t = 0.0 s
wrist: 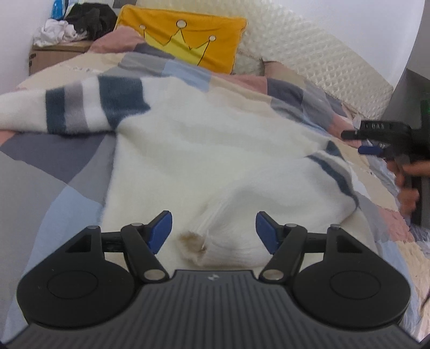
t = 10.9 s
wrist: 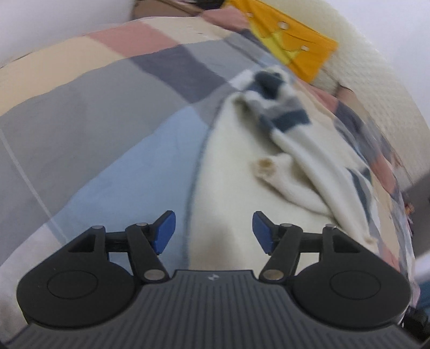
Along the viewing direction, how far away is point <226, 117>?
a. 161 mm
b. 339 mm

b

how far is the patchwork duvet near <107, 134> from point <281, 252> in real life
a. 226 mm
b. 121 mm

a

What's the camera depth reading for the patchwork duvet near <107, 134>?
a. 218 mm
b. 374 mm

a

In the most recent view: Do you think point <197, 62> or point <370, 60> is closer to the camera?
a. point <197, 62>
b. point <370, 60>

a

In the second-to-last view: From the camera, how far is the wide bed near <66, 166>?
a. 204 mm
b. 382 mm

a

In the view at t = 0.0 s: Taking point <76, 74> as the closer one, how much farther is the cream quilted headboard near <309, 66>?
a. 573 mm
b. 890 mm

a

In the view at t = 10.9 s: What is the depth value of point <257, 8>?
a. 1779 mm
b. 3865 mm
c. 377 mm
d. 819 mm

d

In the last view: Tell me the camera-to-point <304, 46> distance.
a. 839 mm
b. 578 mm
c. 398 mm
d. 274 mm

a

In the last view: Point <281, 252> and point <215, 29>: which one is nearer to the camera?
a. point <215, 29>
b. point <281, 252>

b

